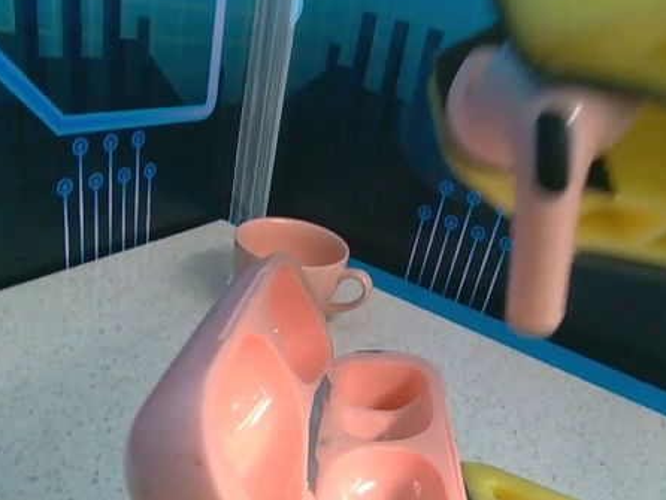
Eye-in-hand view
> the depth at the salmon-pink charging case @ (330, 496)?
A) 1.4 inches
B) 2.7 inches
B) 2.7 inches
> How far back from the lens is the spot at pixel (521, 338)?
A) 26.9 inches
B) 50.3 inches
A) 26.9 inches
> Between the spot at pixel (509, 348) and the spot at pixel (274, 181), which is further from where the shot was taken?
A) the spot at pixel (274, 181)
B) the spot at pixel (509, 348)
A) the spot at pixel (274, 181)
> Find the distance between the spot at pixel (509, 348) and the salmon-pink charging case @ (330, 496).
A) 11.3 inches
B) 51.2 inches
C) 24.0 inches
C) 24.0 inches
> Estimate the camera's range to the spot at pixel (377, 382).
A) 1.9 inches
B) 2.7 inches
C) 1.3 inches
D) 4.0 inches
D) 4.0 inches
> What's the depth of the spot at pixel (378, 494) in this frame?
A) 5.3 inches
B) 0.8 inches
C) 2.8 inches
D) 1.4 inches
C) 2.8 inches
